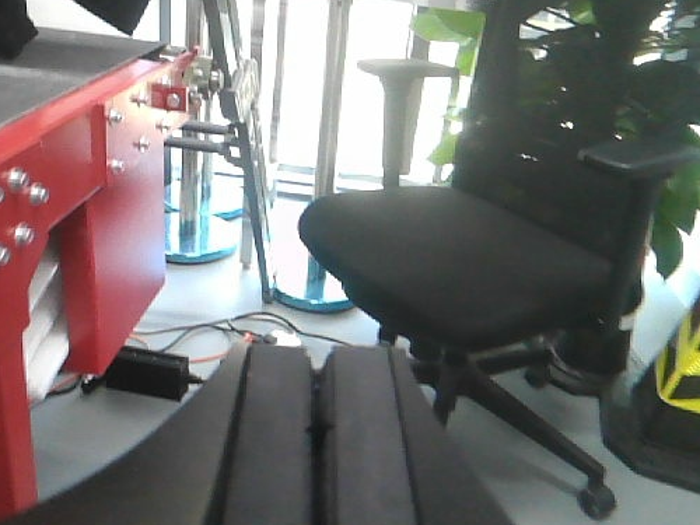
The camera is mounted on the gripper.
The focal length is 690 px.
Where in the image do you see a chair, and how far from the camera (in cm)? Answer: (475, 247), 123 centimetres
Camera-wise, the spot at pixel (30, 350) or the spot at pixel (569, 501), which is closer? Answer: the spot at pixel (30, 350)
